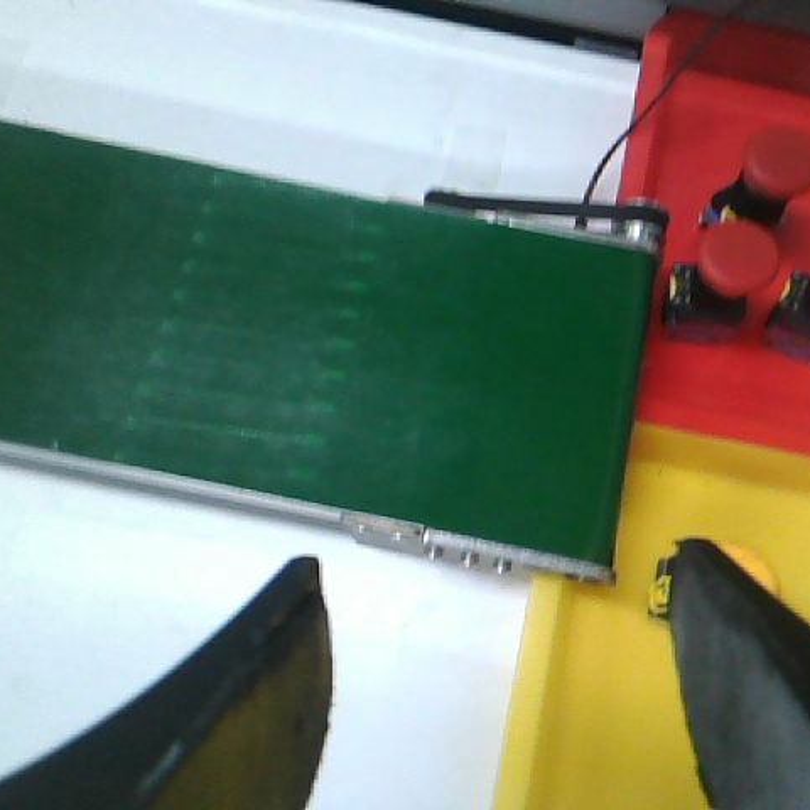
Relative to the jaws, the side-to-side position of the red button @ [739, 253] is 0.106 m right.
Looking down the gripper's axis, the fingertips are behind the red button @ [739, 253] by 0.273 m.
